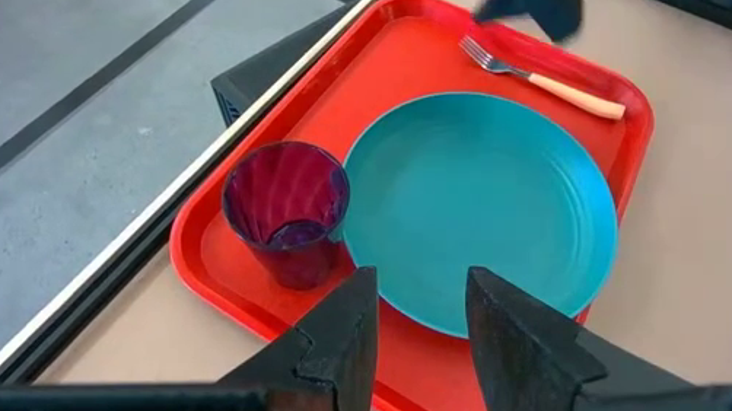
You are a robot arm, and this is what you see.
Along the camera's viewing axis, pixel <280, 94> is 0.531 m out.
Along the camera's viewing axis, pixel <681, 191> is 0.488 m out.
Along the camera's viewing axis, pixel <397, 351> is 0.400 m out.
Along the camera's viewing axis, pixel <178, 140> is 1.631 m out.
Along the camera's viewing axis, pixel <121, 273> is 0.422 m out.
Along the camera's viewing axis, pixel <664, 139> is 0.521 m out.
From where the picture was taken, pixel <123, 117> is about 1.688 m away.
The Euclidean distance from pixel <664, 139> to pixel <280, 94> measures 0.436 m.
